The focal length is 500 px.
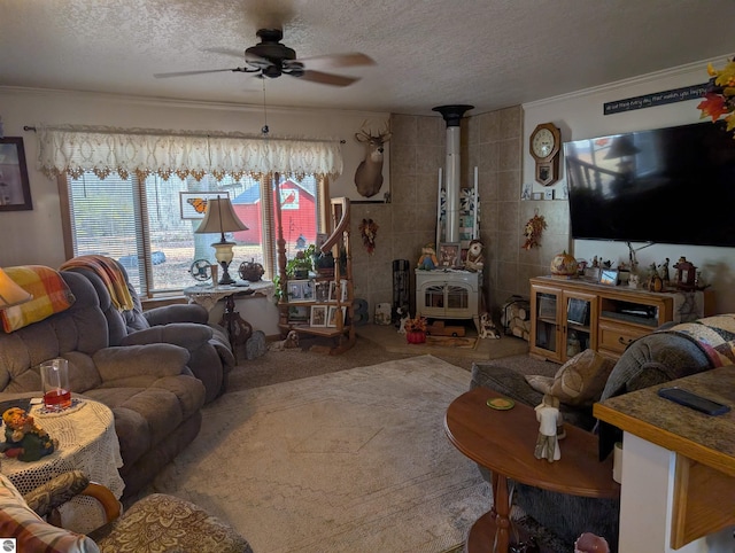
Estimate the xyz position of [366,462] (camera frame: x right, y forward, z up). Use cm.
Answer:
(0, 274, -102)

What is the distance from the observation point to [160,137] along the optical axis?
14.6ft

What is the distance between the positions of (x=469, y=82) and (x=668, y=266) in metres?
2.15

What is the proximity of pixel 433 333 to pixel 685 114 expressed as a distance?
2818 mm

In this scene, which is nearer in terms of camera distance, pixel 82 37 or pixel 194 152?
pixel 82 37

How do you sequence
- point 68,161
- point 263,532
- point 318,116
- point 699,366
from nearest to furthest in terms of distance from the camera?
point 699,366 < point 263,532 < point 68,161 < point 318,116

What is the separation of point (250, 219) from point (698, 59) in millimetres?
3940

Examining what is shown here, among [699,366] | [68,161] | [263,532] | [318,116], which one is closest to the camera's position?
[699,366]

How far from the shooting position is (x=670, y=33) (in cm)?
296

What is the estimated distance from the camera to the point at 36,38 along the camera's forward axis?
9.16 ft

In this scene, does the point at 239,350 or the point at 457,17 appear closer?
the point at 457,17

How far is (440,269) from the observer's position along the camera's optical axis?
5316mm

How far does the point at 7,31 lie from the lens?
105 inches

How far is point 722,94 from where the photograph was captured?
1.22 meters

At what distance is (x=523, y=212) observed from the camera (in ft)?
16.9

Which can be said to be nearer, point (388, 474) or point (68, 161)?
point (388, 474)

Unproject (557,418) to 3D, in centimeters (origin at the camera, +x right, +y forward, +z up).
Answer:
(62, 165, -47)

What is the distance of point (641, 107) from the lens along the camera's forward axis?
3986 millimetres

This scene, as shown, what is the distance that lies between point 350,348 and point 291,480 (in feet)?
7.68

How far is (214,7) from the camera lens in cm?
243

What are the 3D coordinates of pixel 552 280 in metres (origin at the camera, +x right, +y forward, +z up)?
(1.60, 4.33, -0.03)

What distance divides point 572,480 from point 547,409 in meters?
0.22

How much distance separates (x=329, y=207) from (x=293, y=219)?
398 mm
